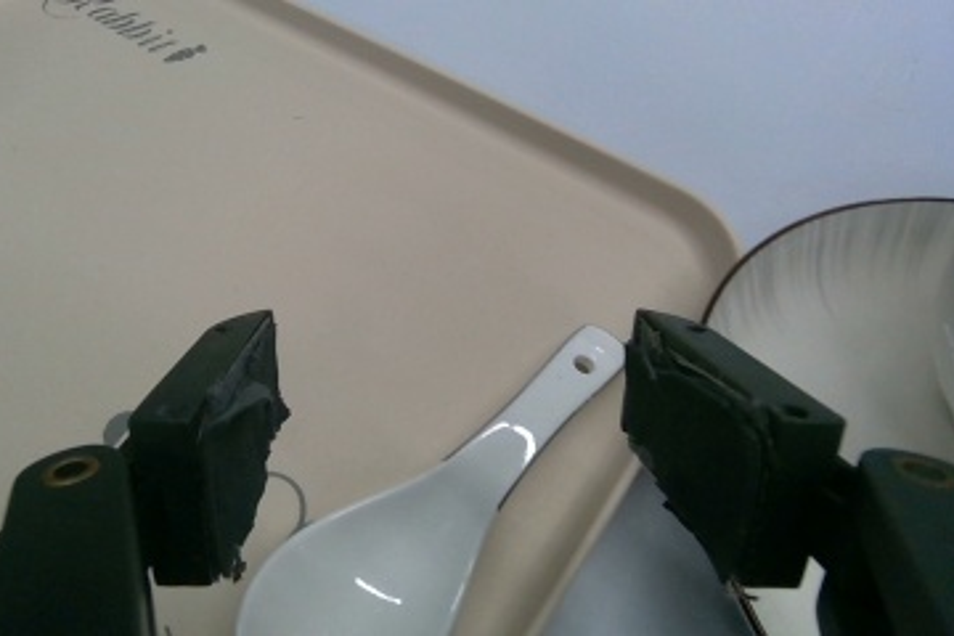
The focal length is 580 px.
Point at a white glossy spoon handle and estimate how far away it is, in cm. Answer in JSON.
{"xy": [488, 462], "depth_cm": 15.4}
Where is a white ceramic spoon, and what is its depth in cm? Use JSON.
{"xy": [364, 576], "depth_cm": 13.8}
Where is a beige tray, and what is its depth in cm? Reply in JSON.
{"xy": [107, 194], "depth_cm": 22.4}
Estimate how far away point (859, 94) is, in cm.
24.9
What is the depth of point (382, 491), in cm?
15.1
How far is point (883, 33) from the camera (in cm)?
27.0
